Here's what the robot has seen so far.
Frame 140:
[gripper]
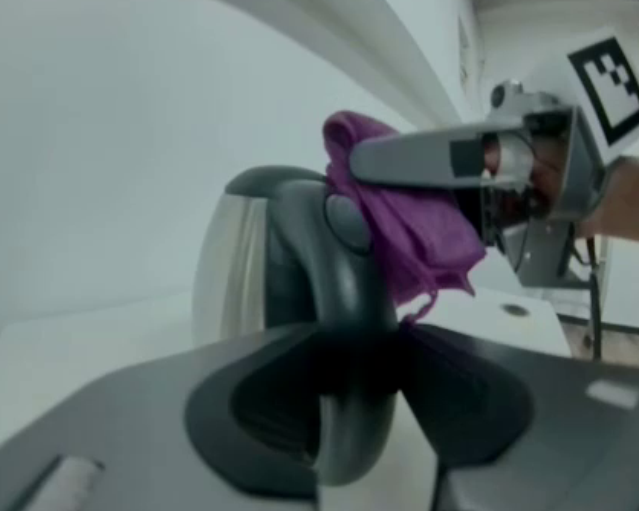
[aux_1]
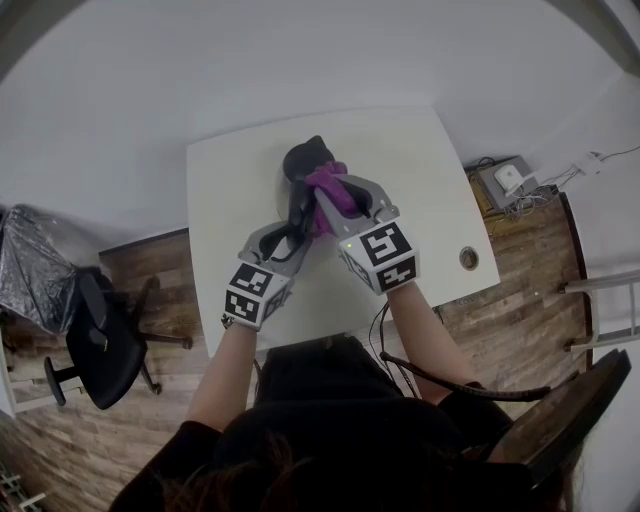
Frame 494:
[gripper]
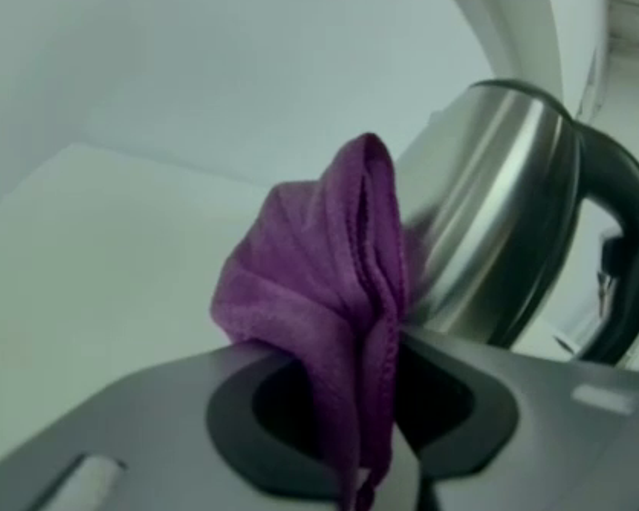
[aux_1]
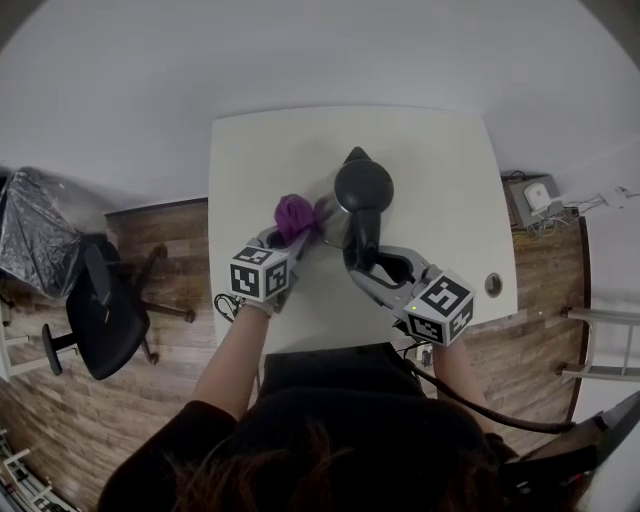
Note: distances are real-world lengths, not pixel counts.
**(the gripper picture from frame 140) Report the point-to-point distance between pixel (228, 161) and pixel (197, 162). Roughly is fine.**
approximately 59 mm

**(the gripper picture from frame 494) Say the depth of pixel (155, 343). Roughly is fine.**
approximately 239 mm

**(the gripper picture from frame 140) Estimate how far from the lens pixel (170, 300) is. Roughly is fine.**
approximately 388 mm

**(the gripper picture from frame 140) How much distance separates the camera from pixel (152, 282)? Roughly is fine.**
approximately 367 mm

